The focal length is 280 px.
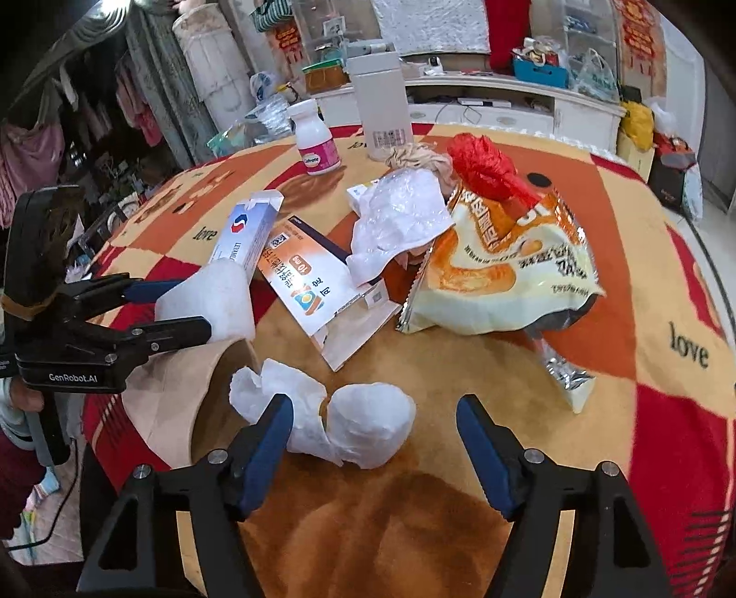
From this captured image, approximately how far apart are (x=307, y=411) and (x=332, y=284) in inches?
3.33

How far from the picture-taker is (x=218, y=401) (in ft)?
0.528

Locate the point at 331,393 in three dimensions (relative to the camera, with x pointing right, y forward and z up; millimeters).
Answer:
(-22, 157, -37)

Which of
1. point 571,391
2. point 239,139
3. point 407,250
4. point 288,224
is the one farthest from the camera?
point 239,139

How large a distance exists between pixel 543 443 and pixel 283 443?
12.1 centimetres

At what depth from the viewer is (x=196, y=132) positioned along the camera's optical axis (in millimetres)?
1634

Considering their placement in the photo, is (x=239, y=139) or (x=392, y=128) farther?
(x=239, y=139)

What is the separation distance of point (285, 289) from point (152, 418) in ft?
0.391

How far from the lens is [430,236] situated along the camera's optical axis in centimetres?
14.5

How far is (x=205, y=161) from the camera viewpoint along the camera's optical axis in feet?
6.097

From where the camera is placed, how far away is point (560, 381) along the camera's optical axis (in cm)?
11.2

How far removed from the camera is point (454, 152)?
0.716ft

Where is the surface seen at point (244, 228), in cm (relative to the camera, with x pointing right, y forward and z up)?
(-10.3, 20.8, 8.1)

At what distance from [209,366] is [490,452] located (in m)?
0.126

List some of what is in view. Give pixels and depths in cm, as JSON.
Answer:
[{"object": "red plastic bag", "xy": [483, 165], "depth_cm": 19.4}, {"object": "crumpled white tissue", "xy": [349, 423], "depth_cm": 11.0}, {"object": "yellow snack bag", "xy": [506, 257], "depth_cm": 14.4}]

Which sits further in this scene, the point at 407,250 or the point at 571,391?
the point at 407,250

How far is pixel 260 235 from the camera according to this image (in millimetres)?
208

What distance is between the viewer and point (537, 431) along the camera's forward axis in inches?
4.66
